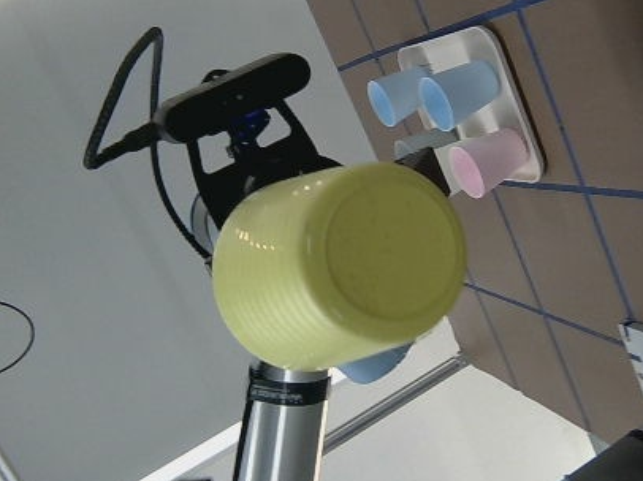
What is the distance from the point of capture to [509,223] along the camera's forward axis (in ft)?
3.684

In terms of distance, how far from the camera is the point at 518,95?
910mm

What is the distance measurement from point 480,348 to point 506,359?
0.105 m

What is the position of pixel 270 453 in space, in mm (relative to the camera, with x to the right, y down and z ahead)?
(-39, 164, 577)

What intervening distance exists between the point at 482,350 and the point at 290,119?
1.231 meters

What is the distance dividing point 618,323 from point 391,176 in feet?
2.494

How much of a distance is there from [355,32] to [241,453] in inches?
35.47

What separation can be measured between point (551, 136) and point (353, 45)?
561 mm

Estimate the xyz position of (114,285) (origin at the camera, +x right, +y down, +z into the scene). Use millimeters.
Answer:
(-533, 116, 1963)

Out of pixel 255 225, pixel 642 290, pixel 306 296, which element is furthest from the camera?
pixel 642 290

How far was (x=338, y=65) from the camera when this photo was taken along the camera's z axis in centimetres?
147.7

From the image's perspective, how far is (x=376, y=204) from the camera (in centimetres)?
30.6

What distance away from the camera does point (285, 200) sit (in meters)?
0.322

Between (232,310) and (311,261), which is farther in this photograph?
(232,310)

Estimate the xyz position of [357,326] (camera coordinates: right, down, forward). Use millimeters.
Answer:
(14, 34, 293)

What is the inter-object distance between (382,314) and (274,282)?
4.6cm

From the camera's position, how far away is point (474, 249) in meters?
1.302

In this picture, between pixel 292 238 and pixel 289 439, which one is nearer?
pixel 292 238

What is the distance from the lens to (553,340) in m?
1.189

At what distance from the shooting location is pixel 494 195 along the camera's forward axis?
112.3cm

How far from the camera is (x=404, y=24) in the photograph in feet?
3.646

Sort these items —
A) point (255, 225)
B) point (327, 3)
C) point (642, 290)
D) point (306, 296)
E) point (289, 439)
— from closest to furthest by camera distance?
point (306, 296) → point (255, 225) → point (289, 439) → point (642, 290) → point (327, 3)

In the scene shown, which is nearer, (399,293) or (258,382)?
(399,293)
